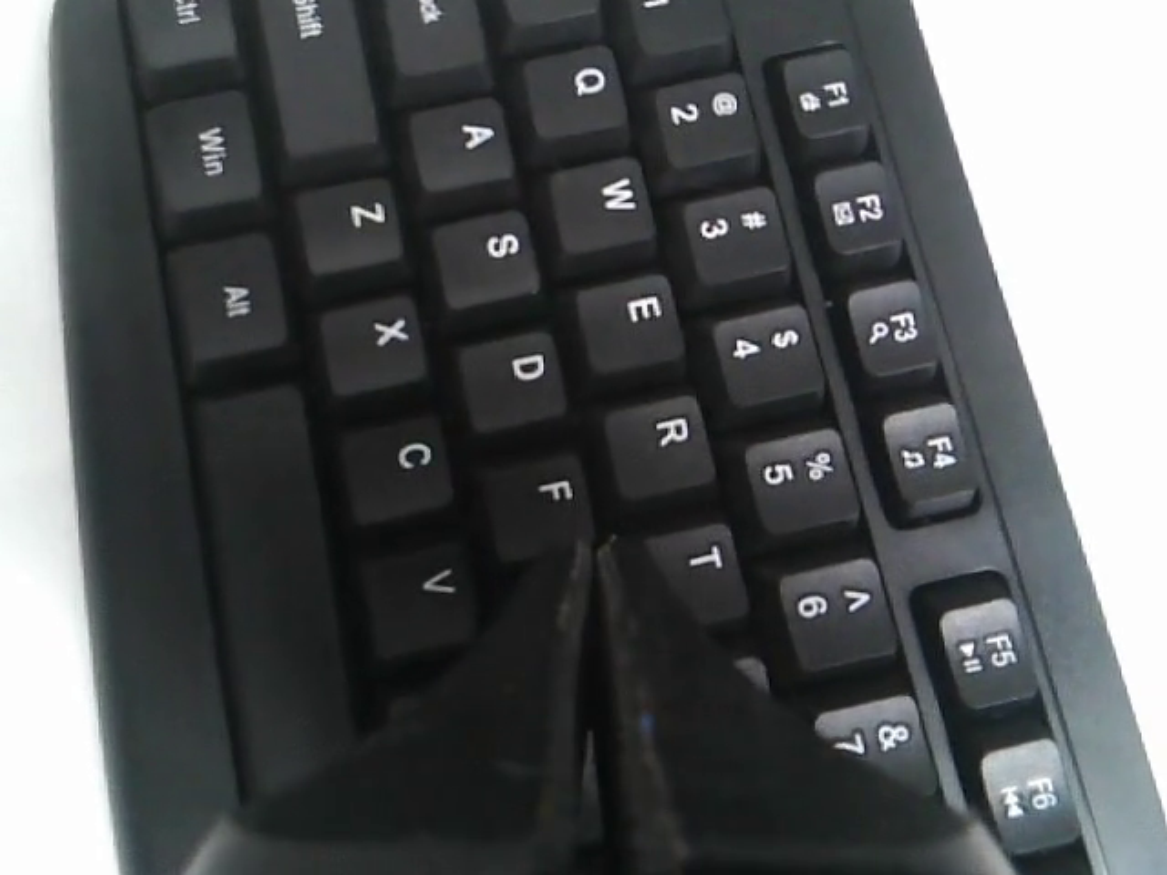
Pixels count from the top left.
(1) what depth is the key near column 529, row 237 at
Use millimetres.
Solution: approximately 136 mm
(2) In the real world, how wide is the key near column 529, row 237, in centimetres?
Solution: approximately 1.5 cm
